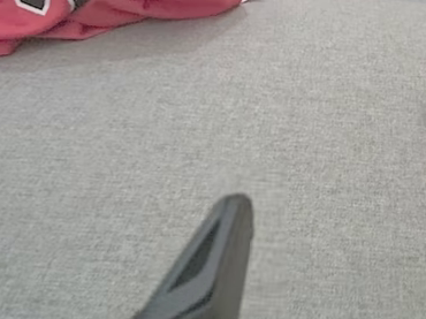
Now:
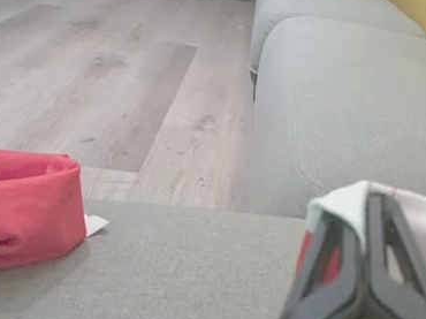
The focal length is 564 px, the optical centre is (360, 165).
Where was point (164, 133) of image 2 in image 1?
out of view
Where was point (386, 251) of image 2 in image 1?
moved
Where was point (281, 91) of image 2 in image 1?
out of view
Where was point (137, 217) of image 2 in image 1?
out of view
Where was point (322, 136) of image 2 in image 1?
out of view
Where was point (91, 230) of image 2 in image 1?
out of view
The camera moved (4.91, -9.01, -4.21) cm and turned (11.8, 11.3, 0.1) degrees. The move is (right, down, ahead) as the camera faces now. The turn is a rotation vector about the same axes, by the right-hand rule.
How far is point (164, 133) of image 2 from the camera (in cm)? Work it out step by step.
Same point in image 1: out of view, so can't triangulate
Estimated depth ≈ 153.0 cm
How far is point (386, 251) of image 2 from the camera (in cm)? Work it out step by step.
Same point in image 1: it moved, so can't triangulate
Estimated depth ≈ 9.0 cm
